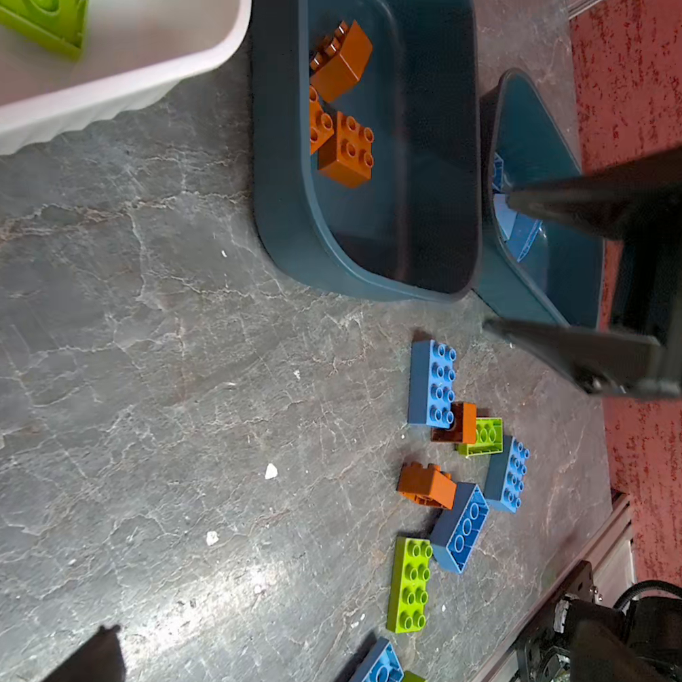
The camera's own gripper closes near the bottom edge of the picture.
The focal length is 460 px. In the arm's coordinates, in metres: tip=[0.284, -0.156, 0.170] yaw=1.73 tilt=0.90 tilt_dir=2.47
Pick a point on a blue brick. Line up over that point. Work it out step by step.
Blue brick: at (520, 235)
Spot straight below the gripper: (101, 534)
Error right in the image ≈ 0.361 m
Error up in the image ≈ 0.226 m
Image right, in the arm's axes = (cos(yaw), sin(yaw)) = (cos(1.73), sin(1.73)) = (-0.159, 0.987)
Image up, in the arm's axes = (-sin(yaw), cos(yaw)) = (-0.987, -0.159)
Move = error right × image right + error up × image up = 0.361 × (-0.159, 0.987) + 0.226 × (-0.987, -0.159) = (-0.280, 0.320) m
New position = tip + move = (0.284, -0.156) + (-0.280, 0.320) = (0.004, 0.164) m
Length of the move = √((-0.280)² + 0.320²) = 0.425 m
Already lined up (within 0.02 m)? 0.425 ≥ 0.02, so no
